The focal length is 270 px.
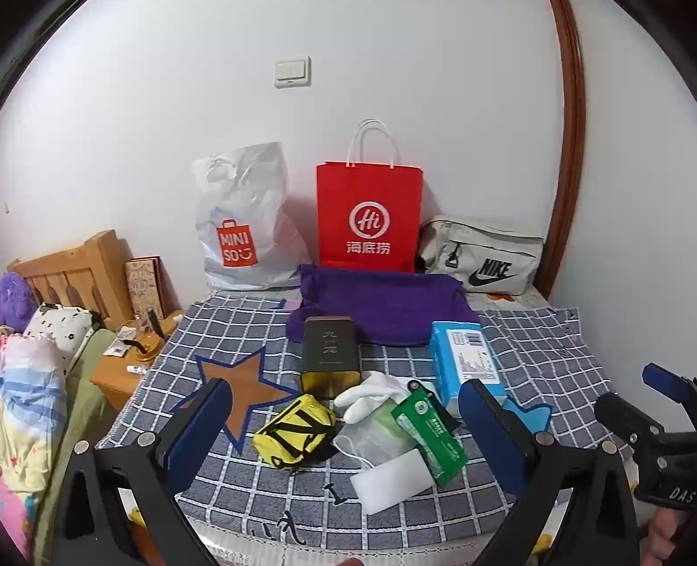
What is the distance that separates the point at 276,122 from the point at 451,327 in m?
0.609

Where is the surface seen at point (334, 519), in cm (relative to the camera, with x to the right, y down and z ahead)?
(-1.4, 25.1, 20.8)

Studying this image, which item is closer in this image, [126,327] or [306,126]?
[306,126]

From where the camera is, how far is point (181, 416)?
70mm

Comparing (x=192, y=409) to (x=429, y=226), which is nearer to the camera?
(x=192, y=409)

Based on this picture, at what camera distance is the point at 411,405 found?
11.59 inches

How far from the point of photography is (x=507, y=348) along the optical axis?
44.2 centimetres

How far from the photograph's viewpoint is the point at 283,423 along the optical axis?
0.303 m

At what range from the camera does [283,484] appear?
24.4 centimetres

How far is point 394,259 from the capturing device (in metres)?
0.625

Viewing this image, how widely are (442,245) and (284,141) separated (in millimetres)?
467

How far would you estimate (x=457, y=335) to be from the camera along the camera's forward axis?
0.405 m

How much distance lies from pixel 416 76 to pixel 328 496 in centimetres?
82.8

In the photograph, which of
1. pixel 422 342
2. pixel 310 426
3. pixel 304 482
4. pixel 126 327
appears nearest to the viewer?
pixel 304 482

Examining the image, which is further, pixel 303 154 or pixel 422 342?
pixel 303 154

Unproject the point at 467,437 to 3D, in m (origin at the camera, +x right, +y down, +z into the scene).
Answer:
(0.161, 0.204, 0.296)

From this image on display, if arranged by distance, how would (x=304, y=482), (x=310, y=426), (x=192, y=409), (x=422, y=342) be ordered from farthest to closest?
(x=422, y=342) > (x=310, y=426) > (x=304, y=482) > (x=192, y=409)

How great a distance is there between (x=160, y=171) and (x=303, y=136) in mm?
442

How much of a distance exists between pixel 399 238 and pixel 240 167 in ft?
1.209

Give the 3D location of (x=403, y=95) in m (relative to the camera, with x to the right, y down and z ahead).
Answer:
(0.134, -0.468, 0.545)

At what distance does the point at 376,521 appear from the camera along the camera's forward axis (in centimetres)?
20.8

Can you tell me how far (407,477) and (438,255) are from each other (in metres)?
0.514

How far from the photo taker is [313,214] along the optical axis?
69.7 cm
